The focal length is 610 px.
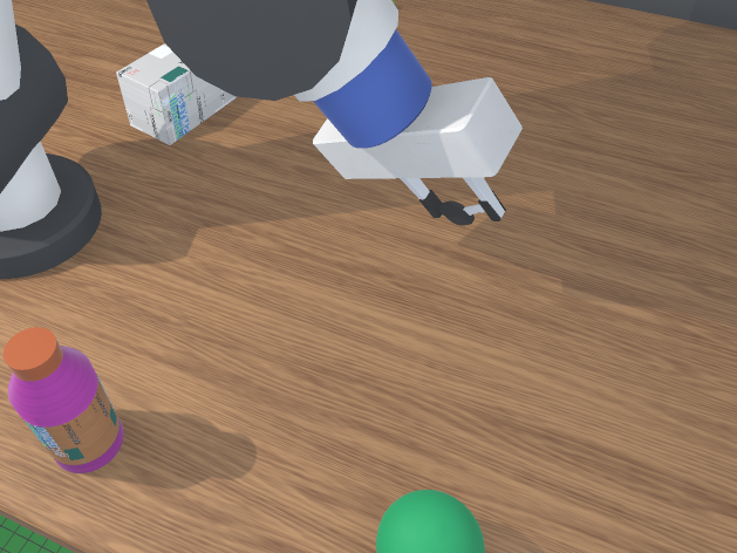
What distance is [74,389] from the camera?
1.207 feet

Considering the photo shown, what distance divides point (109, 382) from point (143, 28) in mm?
558

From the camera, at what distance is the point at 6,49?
16.71 inches

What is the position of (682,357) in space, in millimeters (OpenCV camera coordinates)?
(262, 68, 535)

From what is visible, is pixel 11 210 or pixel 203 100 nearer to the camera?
pixel 11 210

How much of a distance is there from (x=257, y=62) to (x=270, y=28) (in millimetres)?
23

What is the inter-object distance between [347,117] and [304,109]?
0.35m

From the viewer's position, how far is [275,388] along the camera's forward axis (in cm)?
48.5

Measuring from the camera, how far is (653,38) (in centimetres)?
88.2

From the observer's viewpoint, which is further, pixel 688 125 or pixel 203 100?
pixel 688 125

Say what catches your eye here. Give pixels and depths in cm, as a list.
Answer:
- key (459,212): 49.4 cm
- bottle (62,401): 36.3 cm
- box (168,95): 62.8 cm

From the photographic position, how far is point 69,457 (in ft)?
1.33

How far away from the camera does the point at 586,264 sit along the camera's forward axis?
596 millimetres

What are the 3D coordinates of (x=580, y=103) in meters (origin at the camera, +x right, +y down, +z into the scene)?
(0.257, -0.211, 0.768)

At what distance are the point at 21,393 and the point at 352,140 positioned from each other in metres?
0.26

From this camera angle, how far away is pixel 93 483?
0.42 meters

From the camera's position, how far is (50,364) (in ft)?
1.15
